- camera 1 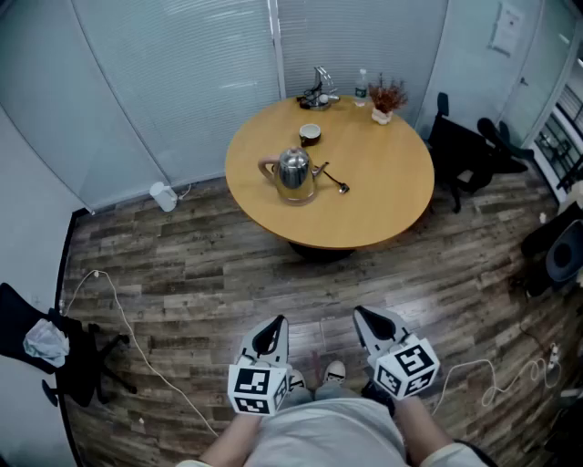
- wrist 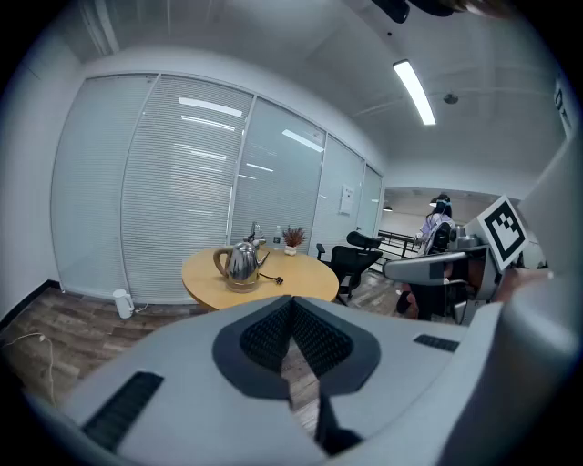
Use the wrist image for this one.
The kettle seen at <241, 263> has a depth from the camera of 2 ft.
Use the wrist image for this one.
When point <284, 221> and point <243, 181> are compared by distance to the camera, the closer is point <243, 181>.
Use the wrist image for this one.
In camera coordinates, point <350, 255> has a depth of 4 ft.
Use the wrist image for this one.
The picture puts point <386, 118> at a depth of 8 ft.
